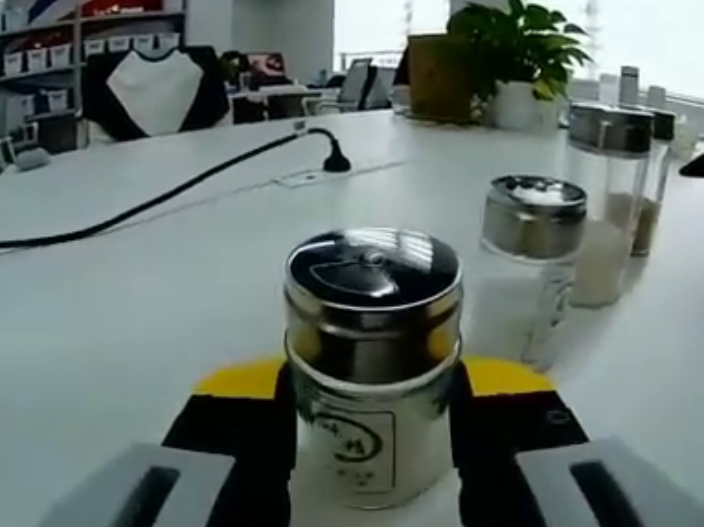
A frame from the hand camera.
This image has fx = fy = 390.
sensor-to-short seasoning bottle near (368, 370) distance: 81 mm.
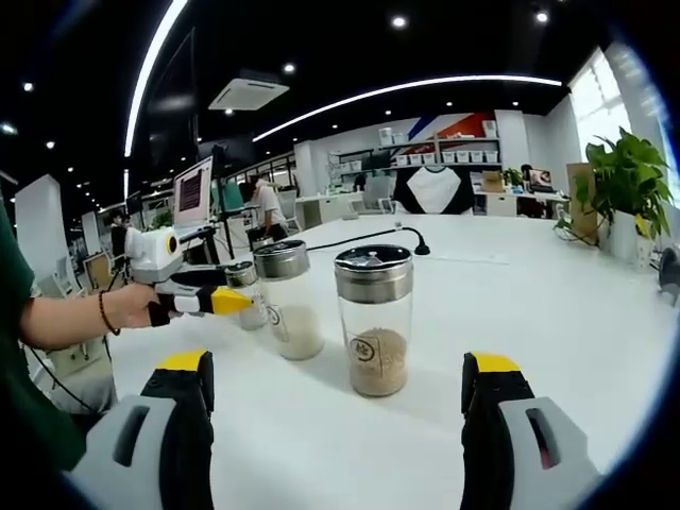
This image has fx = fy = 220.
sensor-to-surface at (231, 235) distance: 2084 mm.
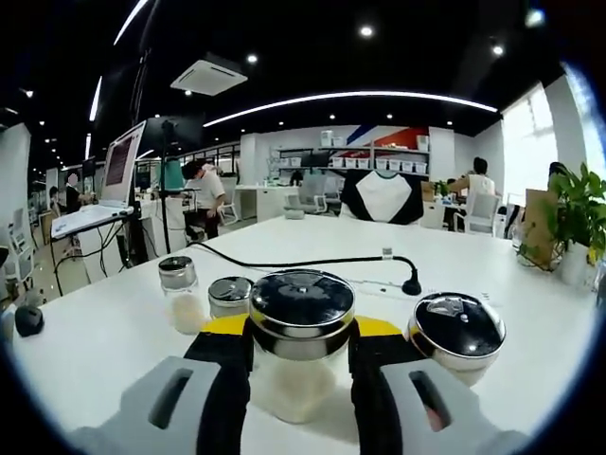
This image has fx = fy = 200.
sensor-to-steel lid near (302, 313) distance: 81 mm.
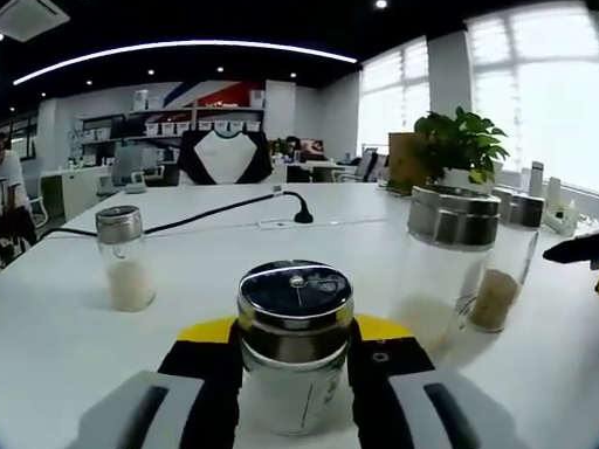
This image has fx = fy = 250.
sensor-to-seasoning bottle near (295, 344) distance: 77 mm.
